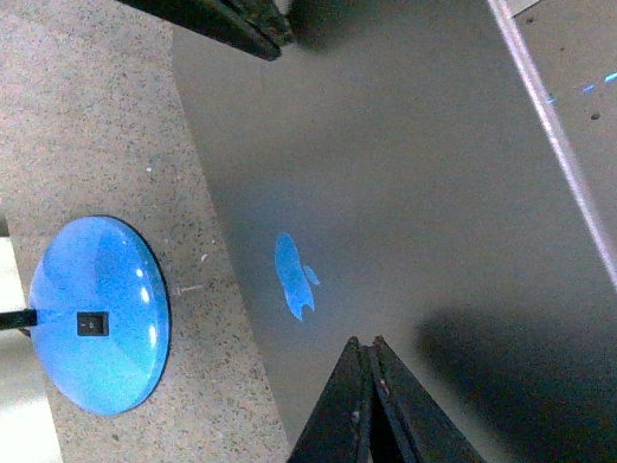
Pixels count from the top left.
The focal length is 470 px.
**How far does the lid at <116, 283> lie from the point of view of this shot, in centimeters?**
29.7 centimeters.

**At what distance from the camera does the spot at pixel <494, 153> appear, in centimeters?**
7.3 centimeters.

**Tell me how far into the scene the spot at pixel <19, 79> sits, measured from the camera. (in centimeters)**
39.4 centimeters.

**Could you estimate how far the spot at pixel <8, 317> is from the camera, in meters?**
0.314 meters.

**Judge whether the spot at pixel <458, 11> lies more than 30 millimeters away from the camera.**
Yes.

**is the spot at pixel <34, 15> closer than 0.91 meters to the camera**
Yes.

